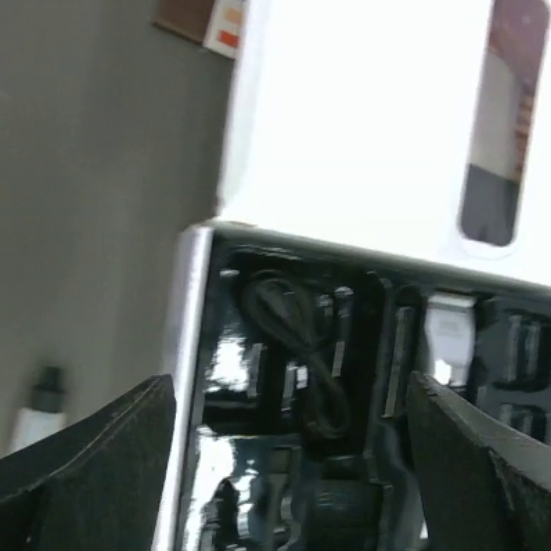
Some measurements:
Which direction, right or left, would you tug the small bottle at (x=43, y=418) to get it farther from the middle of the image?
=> Left.
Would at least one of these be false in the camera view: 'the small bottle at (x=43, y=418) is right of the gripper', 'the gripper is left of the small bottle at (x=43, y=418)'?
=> Yes.
